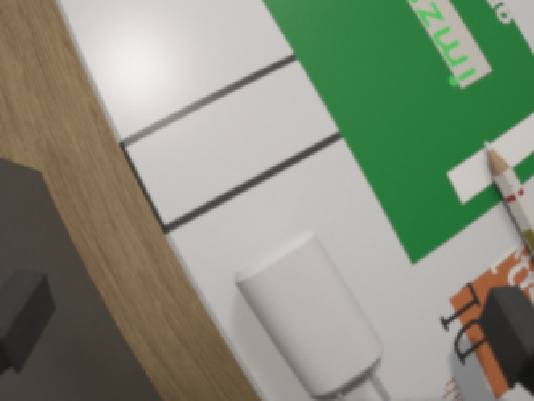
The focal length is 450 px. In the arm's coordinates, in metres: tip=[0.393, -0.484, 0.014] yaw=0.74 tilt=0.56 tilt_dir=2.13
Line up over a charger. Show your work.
Charger: pixel (311, 316)
Where the gripper would land: (258, 295)
Error right in the picture ≈ 0.015 m
Error up in the picture ≈ -0.006 m
Picture right, in the arm's axes = (cos(yaw), sin(yaw)) = (cos(0.74), sin(0.74)) = (0.738, 0.674)
Picture up, in the arm's axes = (-sin(yaw), cos(yaw)) = (-0.674, 0.738)
Move = error right × picture right + error up × picture up = 0.015 × (0.738, 0.674) + (-0.006) × (-0.674, 0.738) = (0.015, 0.006) m
Goal = tip + move = (0.393, -0.484) + (0.015, 0.006) = (0.408, -0.478) m
Length of the move = √(0.015² + 0.006²) = 0.016 m
Lined up before the move (within 0.02 m)? 0.016 < 0.02, so yes
